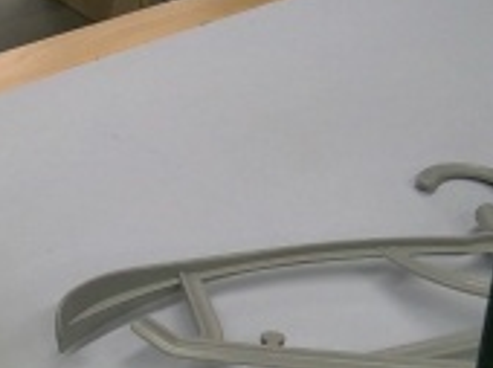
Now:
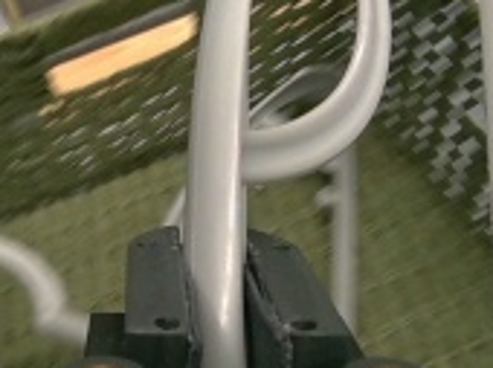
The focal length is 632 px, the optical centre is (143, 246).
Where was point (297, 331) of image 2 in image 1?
on the gripper
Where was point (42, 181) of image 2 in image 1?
out of view
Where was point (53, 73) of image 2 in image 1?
out of view
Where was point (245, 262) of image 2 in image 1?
moved
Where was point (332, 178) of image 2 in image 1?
out of view
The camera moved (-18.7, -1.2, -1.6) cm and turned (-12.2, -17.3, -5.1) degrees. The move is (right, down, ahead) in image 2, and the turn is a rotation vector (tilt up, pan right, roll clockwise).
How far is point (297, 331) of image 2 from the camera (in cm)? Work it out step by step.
Match in image 1: it moves with the camera, so can't triangulate
Depth ≈ 8.0 cm
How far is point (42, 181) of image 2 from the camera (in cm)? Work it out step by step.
Match in image 1: out of view, so can't triangulate
Depth ≈ 35.8 cm
